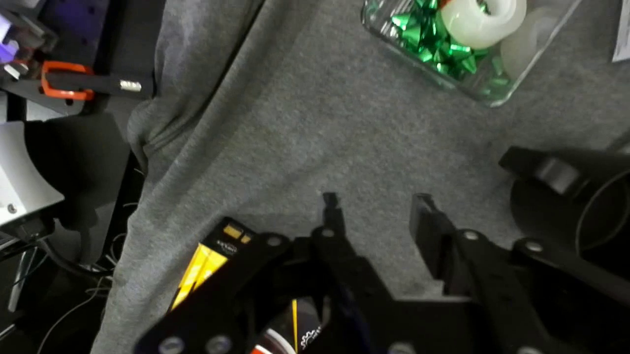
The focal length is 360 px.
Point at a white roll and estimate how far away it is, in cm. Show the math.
Location: (484, 28)
Edge pixels: (444, 25), (520, 25)
Size in the image = 520 − 444 = 76 px
Actual size ≈ 5.1 cm
Distance from the camera = focal length × actual size ÷ size in the image = 360 × 5.1 ÷ 76 = 24.2 cm
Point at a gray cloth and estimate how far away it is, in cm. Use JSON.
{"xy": [295, 148], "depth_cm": 31.5}
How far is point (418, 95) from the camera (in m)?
0.297
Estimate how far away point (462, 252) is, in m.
0.116
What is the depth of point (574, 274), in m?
0.104
